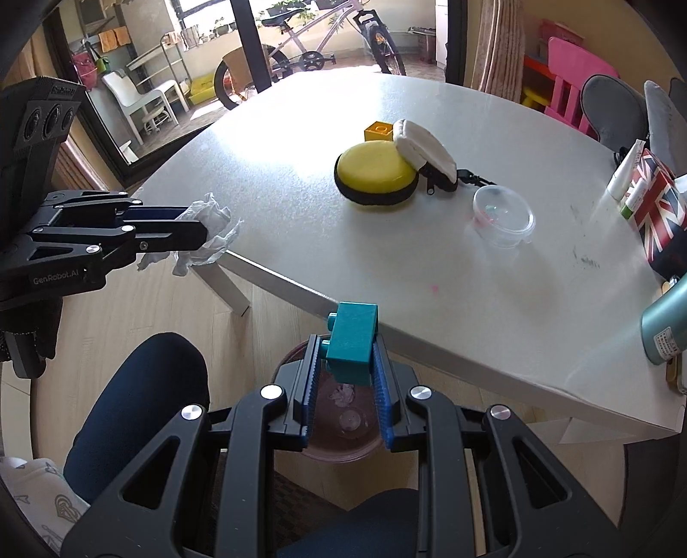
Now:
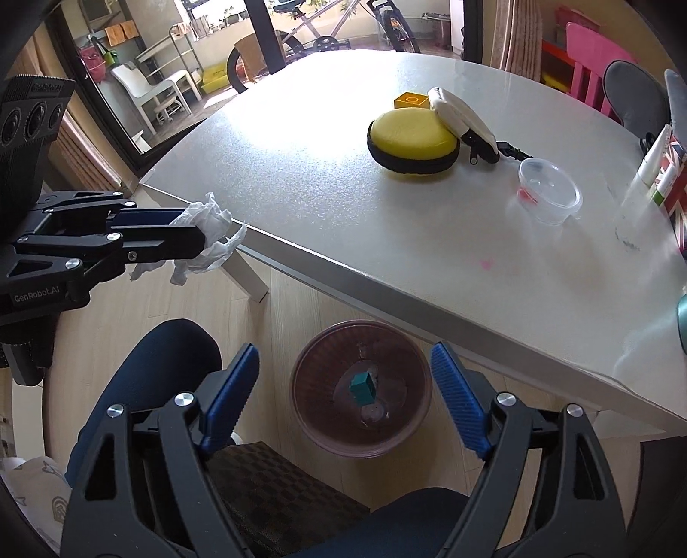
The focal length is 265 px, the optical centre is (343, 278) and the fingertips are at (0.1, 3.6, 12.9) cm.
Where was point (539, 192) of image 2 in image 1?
[493, 218]
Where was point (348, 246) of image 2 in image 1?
[313, 272]
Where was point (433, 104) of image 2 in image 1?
[395, 139]
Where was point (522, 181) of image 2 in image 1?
[475, 209]
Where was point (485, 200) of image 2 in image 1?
[442, 227]
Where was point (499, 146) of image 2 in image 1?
[458, 174]
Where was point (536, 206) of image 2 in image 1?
[490, 231]
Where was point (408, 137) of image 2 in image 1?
[369, 172]
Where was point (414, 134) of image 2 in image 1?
[375, 169]
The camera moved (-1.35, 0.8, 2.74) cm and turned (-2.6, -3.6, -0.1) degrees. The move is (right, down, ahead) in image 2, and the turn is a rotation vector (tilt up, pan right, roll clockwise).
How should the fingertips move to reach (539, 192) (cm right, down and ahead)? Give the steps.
Match in image 1: (493, 218)
Lens distortion: too large to triangulate
Depth by eye ~ 16.7 cm
Right of the camera ~ 16.3 cm
Down from the camera ~ -7.1 cm
From the fingertips = (right, down, depth) - fingertips = (16.3, -7.1, 16.7) - (0.1, 3.6, 12.9) = (16.2, -10.7, 3.8) cm
Between the fingers? no
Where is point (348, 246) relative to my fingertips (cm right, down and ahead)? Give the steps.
Match in image 1: (313, 272)
Lens distortion: small
Without the rotation = (313, 272) rotated by (2.6, 3.6, 0.1) degrees = (330, 260)
Parallax in x = 330 - 348 = -18 px
Pixels from centre = 330 - 343 = -13 px
Depth = (focal length * move right - pixels from centre * move ahead) / parallax = (265 * (-1.35) - (-13) * 2.74) / (-18) = (-357.75 - (-35.62)) / (-18) = -322.13 / (-18) = 17.9 cm
Right of the camera = (x - centre x) * depth / focal length = (348 - 343) * 17.9 / 265 = 0.3 cm
Down from the camera = (y - centre y) * depth / focal length = (246 - 278) * 17.9 / 265 = -2.2 cm
From the fingertips = (right, down, depth) - fingertips = (0.3, -2.2, 17.9) - (0.1, 3.6, 12.9) = (0.2, -5.8, 5.0) cm
Between the fingers? no
